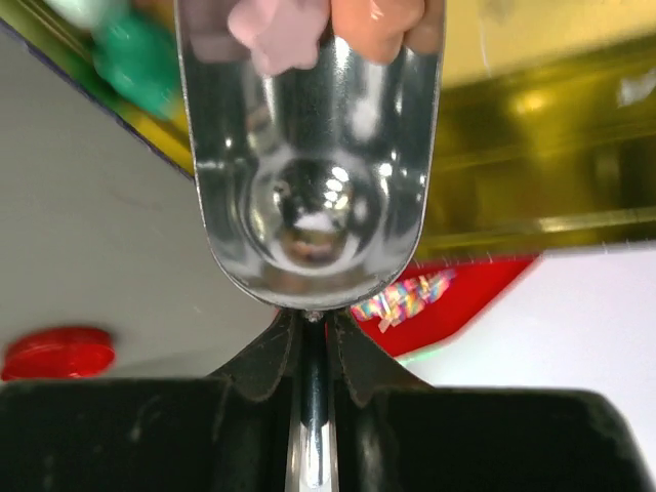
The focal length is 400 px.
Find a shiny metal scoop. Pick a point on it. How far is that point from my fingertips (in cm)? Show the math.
Where the fingertips would meet: pixel (317, 304), depth ~ 14.9 cm
Shiny metal scoop: pixel (313, 158), depth ~ 10.4 cm
Ahead = object depth - fingertip depth = 10.4 - 14.9 = -4.5 cm
Right of the fingertips ~ 0.0 cm
Down from the fingertips ~ -4.4 cm
Distance = sqrt(ahead**2 + right**2 + down**2) = sqrt((-4.5)**2 + 0.0**2 + (-4.4)**2) = 6.3 cm
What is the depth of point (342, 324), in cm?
11.0
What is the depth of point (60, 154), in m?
0.156
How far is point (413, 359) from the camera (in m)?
0.696
